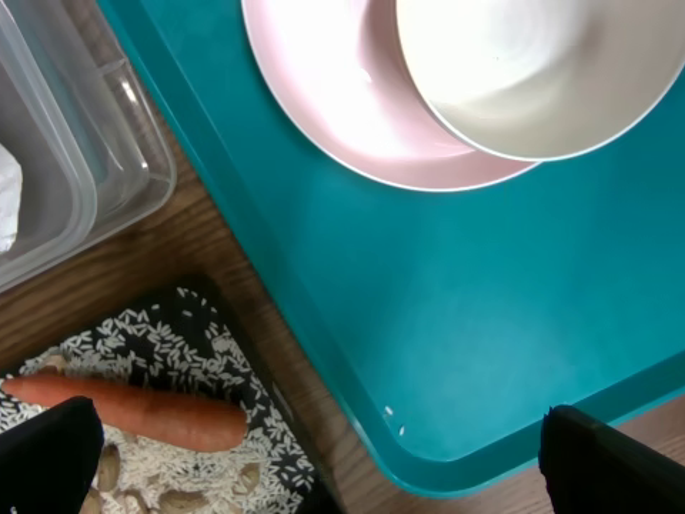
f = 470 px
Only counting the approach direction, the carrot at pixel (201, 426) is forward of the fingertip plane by 11 centimeters.
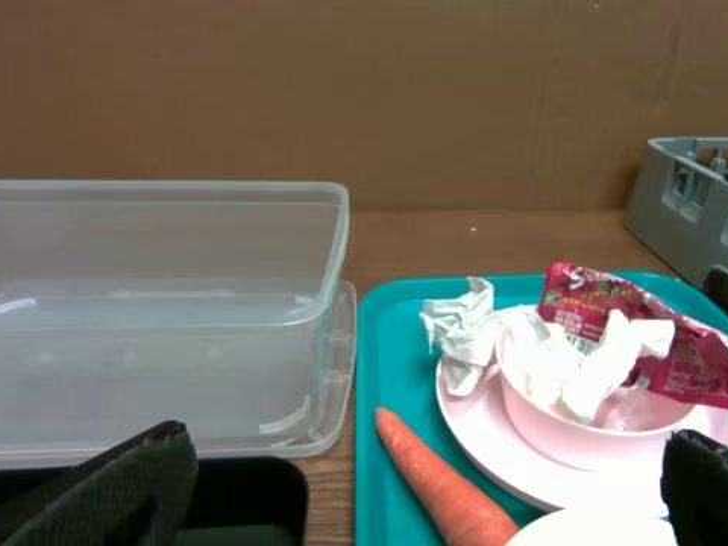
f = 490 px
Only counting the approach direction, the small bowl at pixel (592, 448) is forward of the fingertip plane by 12 centimeters.
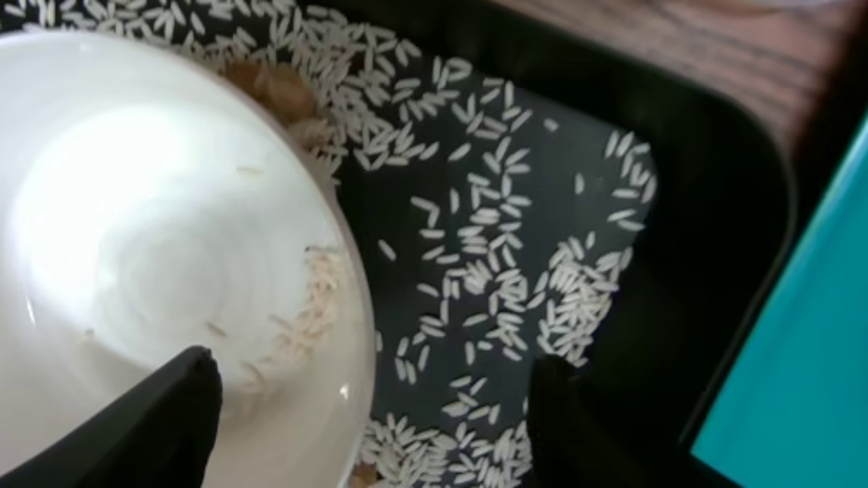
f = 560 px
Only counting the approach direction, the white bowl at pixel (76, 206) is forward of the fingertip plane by 6 centimeters.
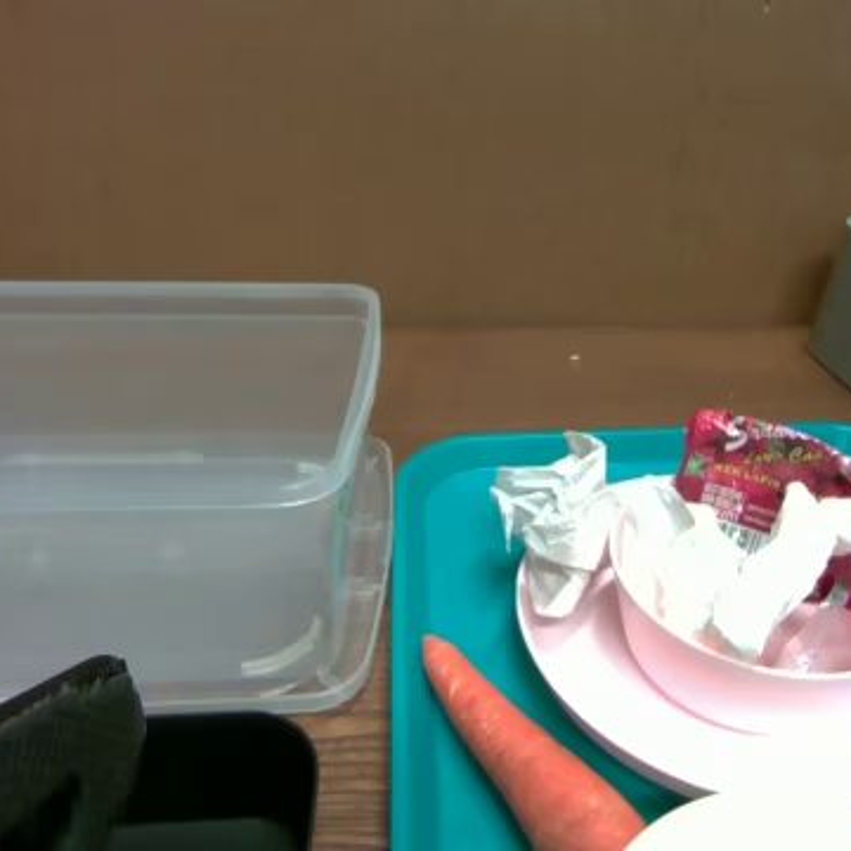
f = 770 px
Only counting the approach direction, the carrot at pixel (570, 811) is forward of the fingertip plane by 9 centimeters.
